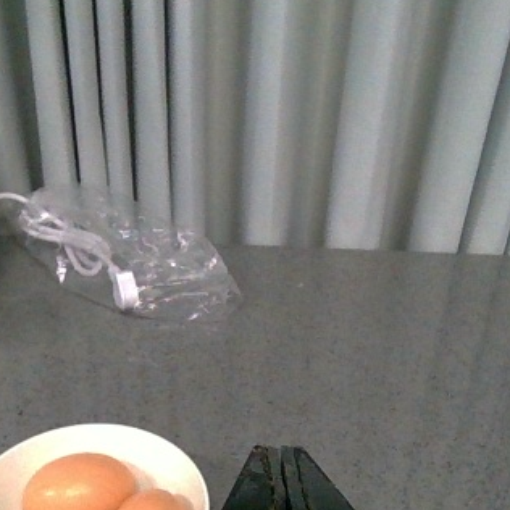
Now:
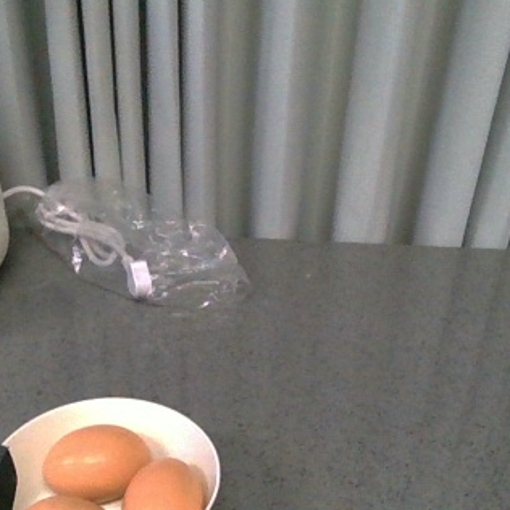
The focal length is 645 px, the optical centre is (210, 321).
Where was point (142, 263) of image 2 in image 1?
[129, 274]
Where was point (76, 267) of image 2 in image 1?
[61, 277]
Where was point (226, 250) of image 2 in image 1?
[216, 260]
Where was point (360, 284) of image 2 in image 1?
[354, 293]
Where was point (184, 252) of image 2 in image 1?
[172, 262]
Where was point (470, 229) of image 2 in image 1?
[466, 234]
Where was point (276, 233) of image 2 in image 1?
[267, 239]
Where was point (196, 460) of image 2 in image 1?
[183, 490]
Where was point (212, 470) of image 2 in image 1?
[200, 501]
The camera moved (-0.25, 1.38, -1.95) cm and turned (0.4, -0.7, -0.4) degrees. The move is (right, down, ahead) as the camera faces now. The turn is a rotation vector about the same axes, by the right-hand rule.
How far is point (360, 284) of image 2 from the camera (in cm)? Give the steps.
Same point in image 1: (354, 293)
Lens distortion: small
With the camera's turn undone = (354, 293) rotated by (-0.4, 0.7, 0.4) degrees = (362, 298)
Shift in y = 298 - 284 = 14 px
Pixels from centre = 298 - 321 = -23 px
Depth = (focal length * move down - pixels from centre * move ahead) / shift = (645 * 1.38 - (-23) * (-1.95)) / 14 = (890.1 - 44.85) / 14 = 845.25 / 14 = 60.4 cm
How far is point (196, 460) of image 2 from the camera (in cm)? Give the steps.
Same point in image 1: (183, 490)
Lens distortion: small
With the camera's turn undone = (183, 490) rotated by (-0.4, 0.7, 0.4) degrees = (190, 495)
Shift in y = 495 - 460 = 35 px
Pixels from centre = 495 - 321 = 174 px
Depth = (focal length * move down - pixels from centre * move ahead) / shift = (645 * 1.38 - 174 * (-1.95)) / 35 = (890.1 - (-339.3)) / 35 = 1229.4 / 35 = 35.1 cm
